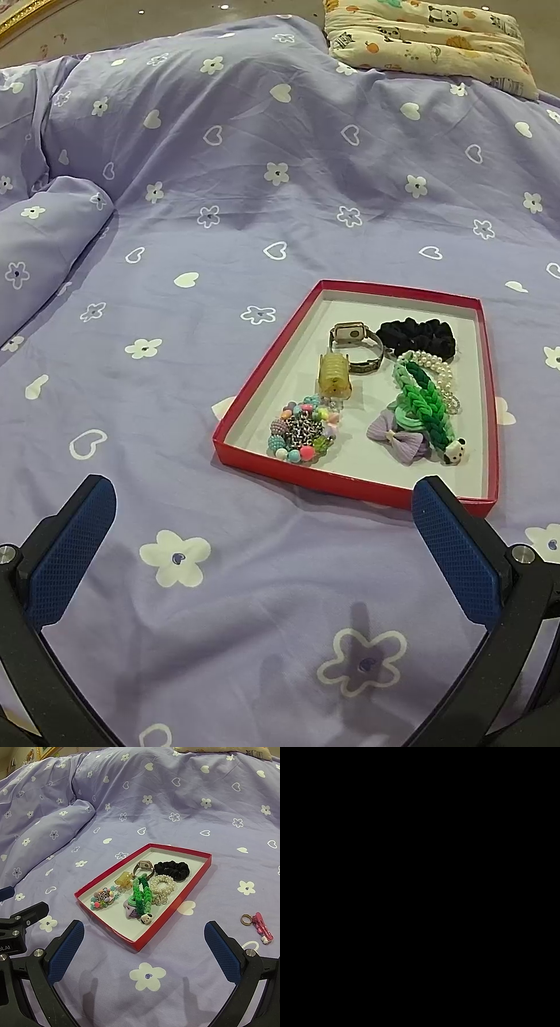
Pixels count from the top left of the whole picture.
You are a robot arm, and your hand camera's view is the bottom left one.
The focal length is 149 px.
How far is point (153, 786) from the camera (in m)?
0.53
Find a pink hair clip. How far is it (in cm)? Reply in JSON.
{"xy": [262, 926], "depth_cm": 17.6}
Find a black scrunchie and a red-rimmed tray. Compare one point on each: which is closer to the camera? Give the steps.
Black scrunchie: at (172, 869), depth ≈ 34.2 cm
Red-rimmed tray: at (197, 877), depth ≈ 30.3 cm
Compare the depths: 30.3 < 34.2
Closer: red-rimmed tray
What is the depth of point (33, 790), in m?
0.56
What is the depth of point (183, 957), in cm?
18.3
